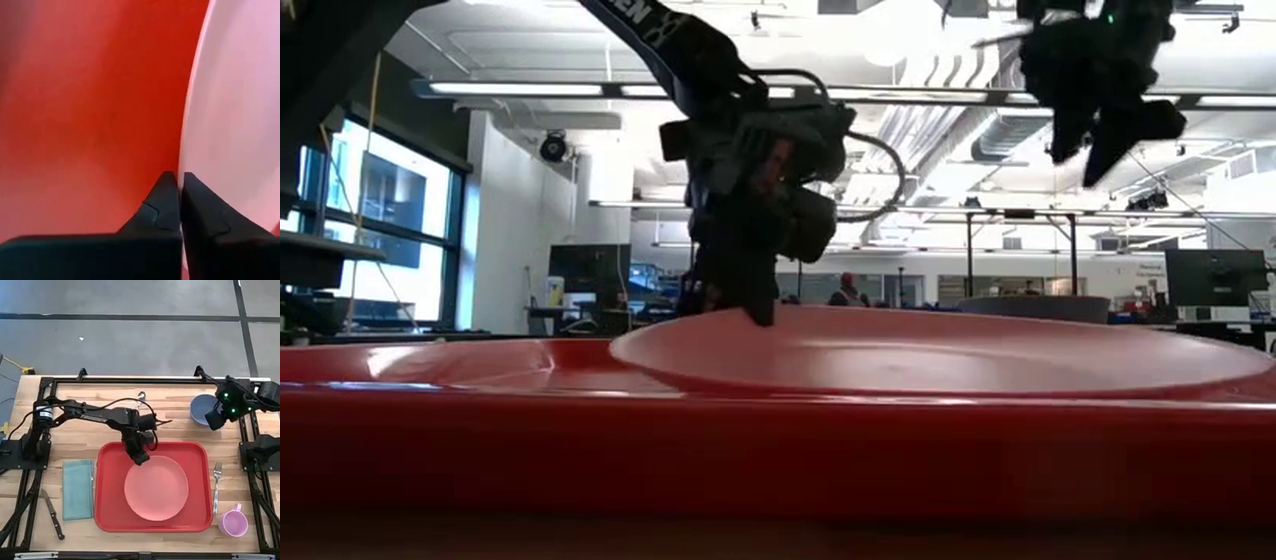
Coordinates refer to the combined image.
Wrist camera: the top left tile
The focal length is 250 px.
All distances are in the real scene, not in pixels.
Distance from the spot at 169,29 to the spot at 221,183?
=> Measured point to point, the spot at 221,183 and the spot at 169,29 are 9.9 centimeters apart.
How far is the spot at 169,29 from me, looking through this camera?
=> The camera sees the spot at 169,29 at a depth of 12.1 centimeters.
Could you work out the distance between the spot at 103,203 and the spot at 197,227?
=> Going straight from the spot at 103,203 to the spot at 197,227 covers 7.0 centimeters.
